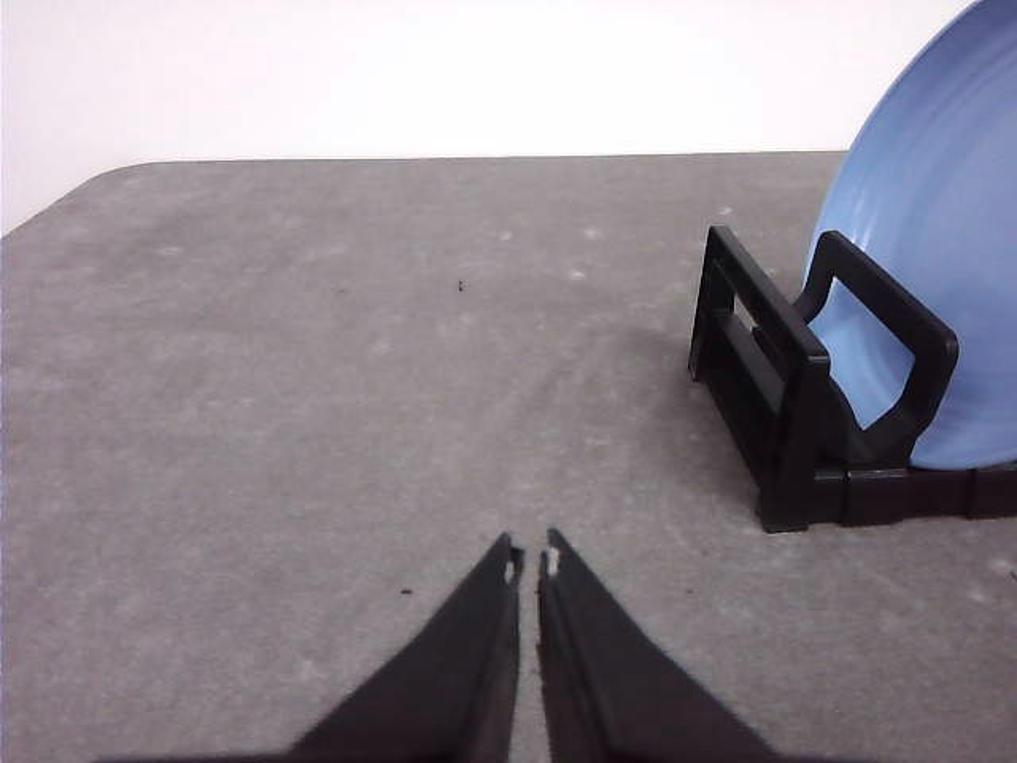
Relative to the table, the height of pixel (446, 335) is 0.0 cm.
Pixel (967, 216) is 8.8 cm above the table.
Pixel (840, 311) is 3.4 cm above the table.
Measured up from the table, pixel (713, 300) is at 4.3 cm.
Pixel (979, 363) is 4.9 cm above the table.
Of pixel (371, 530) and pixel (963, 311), pixel (963, 311) is higher.
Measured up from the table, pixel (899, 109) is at 12.1 cm.
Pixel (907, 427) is 4.0 cm above the table.
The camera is 20.6 cm above the table.
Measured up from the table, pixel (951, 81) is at 13.6 cm.
